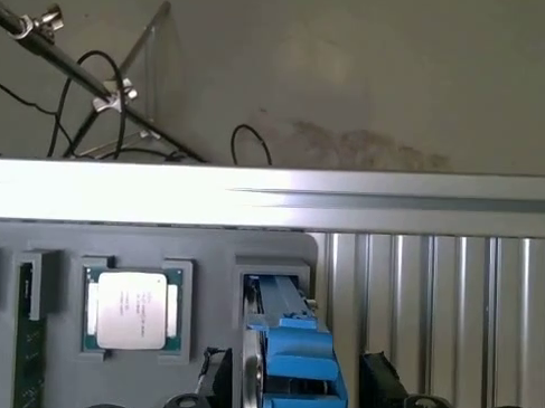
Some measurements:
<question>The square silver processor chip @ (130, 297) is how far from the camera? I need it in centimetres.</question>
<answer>23.8 centimetres</answer>
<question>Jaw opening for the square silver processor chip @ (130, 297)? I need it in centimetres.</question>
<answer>3.8 centimetres</answer>
